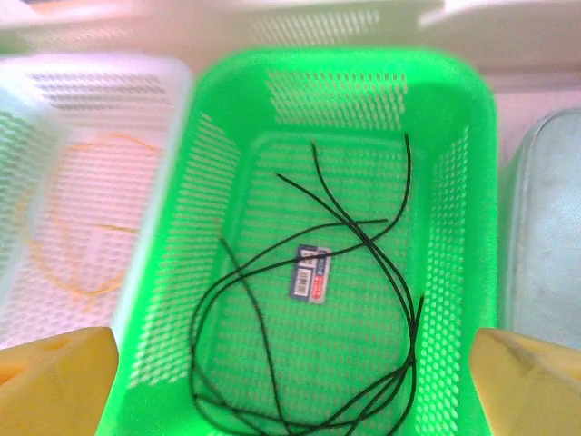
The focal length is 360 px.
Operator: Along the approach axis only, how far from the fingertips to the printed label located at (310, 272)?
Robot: 22.1 cm
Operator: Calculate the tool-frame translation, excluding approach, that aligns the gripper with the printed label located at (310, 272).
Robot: 1.8 cm to the right and 13.3 cm down
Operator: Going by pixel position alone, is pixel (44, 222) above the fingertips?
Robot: yes
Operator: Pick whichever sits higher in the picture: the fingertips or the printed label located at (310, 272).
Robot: the printed label located at (310, 272)
